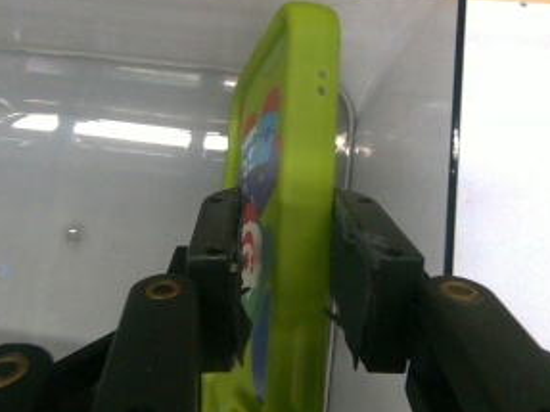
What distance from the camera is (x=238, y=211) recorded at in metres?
0.097

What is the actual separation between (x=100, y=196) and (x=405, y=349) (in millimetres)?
144

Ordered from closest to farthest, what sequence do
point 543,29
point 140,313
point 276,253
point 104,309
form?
point 140,313, point 276,253, point 104,309, point 543,29

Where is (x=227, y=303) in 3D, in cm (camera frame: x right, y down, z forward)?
(-0.9, 1.8, 7.6)

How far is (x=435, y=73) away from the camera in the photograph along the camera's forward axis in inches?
7.40

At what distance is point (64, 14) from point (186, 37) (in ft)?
0.198

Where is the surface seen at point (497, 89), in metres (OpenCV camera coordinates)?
(0.097, -0.051, 0.189)

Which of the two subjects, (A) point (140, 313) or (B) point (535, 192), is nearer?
(A) point (140, 313)

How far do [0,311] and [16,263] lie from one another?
2.1cm

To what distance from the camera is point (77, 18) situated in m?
0.188

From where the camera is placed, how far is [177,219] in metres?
0.176

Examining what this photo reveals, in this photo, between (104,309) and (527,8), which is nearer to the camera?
(104,309)

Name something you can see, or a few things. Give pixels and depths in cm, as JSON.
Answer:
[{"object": "lime-green phone case", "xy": [290, 146], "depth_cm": 9.4}]

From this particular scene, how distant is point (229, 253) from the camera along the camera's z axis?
0.253 feet

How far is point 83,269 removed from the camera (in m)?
0.172

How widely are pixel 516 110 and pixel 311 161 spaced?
138 mm

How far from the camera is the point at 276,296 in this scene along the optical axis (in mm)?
89

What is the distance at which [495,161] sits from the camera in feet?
0.603
